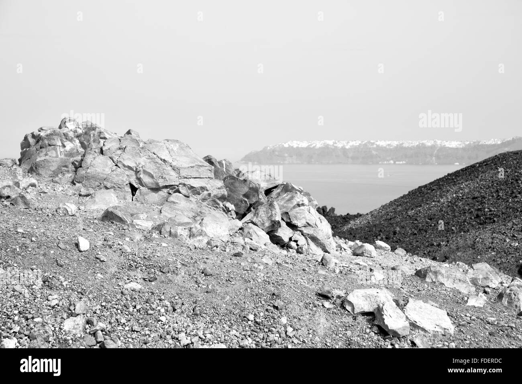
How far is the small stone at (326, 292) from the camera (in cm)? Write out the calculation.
Edges: (317, 290), (333, 297)
Actual size ≈ 30.9 cm
Apparent size = √((333 − 317)² + (297 − 290)²) = 17 px
Focal length ≈ 390 px
Distance = focal length × actual size / apparent size = 390 × 30.9 / 17 = 708.9 cm
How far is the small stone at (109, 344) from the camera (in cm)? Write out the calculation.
Edges: (100, 345), (118, 345)
Actual size ≈ 24.7 cm
Apparent size = 118 − 100 = 18 px
Distance = focal length × actual size / apparent size = 390 × 24.7 / 18 = 535.2 cm
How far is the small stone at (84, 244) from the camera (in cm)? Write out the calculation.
Edges: (81, 236), (81, 251)
Actual size ≈ 28.4 cm
Apparent size = 251 − 236 = 15 px
Distance = focal length × actual size / apparent size = 390 × 28.4 / 15 = 738.4 cm
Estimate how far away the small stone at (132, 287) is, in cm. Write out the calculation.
Edges: (124, 285), (140, 290)
Actual size ≈ 29.4 cm
Apparent size = √((140 − 124)² + (290 − 285)²) = 17 px
Distance = focal length × actual size / apparent size = 390 × 29.4 / 17 = 674.5 cm
